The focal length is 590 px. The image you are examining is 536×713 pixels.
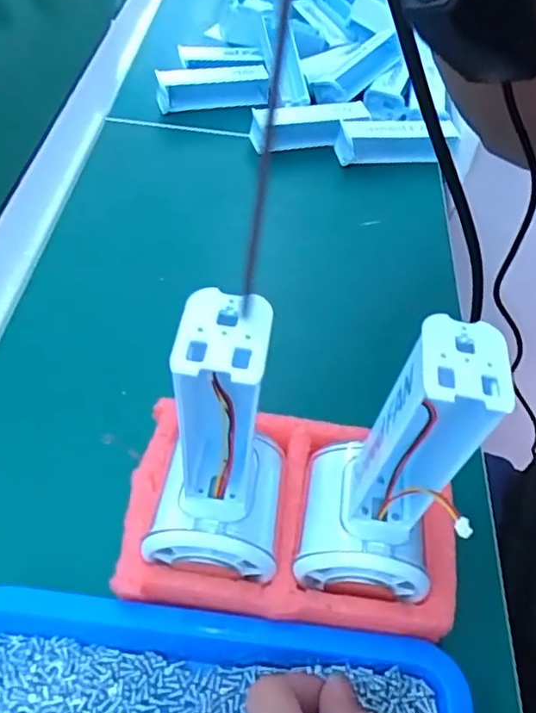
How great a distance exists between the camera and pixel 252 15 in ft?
1.821

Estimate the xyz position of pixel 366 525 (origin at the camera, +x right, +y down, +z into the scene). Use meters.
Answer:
(0.039, 0.068, 0.234)

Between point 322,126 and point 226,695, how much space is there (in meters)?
0.432

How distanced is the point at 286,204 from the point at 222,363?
40.9 cm

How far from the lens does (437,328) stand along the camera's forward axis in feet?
0.578

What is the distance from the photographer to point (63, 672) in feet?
0.813

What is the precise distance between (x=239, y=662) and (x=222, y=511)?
0.077 meters

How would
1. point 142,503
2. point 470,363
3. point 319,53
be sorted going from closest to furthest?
point 470,363, point 142,503, point 319,53

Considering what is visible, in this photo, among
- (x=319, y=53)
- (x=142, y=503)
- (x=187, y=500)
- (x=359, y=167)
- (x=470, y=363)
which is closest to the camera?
(x=470, y=363)

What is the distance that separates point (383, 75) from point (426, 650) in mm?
502

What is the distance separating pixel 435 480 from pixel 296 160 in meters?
0.388

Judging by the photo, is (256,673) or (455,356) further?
(256,673)

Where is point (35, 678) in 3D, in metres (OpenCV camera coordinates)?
(-0.097, 0.134, 0.245)

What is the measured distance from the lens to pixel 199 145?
0.527 m

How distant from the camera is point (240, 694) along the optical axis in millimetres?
251

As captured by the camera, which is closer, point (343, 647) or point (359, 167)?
point (343, 647)

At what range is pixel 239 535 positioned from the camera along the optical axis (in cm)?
23.1

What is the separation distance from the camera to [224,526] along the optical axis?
0.757ft

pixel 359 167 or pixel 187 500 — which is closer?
pixel 187 500

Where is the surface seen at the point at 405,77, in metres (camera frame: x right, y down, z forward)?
(0.134, -0.271, 0.570)

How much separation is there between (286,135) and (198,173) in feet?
0.278

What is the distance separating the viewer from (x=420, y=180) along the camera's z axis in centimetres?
53.2

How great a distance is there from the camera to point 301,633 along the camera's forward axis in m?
0.250
